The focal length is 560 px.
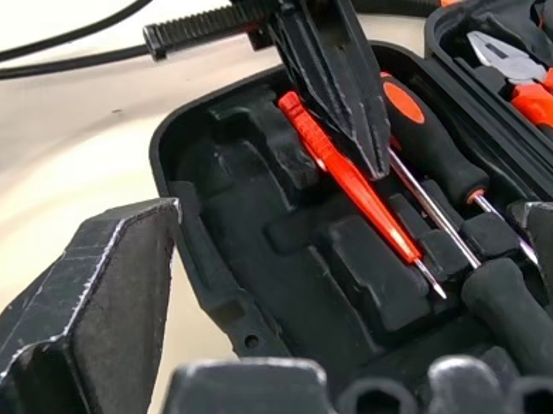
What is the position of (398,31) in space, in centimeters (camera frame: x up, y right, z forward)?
(10.6, 7.4, 33.4)

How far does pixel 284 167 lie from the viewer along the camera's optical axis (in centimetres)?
25.0

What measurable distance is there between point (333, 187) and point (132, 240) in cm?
17.5

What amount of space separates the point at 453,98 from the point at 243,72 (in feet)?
0.406

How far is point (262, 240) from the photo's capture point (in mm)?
238

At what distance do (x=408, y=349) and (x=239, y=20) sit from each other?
0.141m

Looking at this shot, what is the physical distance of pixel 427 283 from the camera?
209 mm

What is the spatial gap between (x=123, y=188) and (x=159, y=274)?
19.5 cm

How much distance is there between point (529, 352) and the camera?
185mm

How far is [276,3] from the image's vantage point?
0.694 ft

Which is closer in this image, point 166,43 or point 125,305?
point 125,305

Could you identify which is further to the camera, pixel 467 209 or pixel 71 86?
pixel 71 86

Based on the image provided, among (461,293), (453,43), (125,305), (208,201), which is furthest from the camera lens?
(453,43)

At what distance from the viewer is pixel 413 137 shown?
9.80 inches

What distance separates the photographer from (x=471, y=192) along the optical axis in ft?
0.756

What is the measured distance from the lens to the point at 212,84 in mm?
320

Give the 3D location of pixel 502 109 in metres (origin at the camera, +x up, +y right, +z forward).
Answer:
(0.045, 0.104, 0.251)

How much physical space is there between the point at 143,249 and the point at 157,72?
0.859 feet

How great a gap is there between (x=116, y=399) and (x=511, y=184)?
0.657 feet

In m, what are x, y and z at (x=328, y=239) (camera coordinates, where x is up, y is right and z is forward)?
(-0.013, 0.021, 0.223)

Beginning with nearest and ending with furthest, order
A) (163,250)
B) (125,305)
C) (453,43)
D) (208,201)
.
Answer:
(125,305)
(163,250)
(208,201)
(453,43)

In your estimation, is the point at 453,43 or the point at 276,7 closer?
the point at 276,7

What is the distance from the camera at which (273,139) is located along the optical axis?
10.20 inches
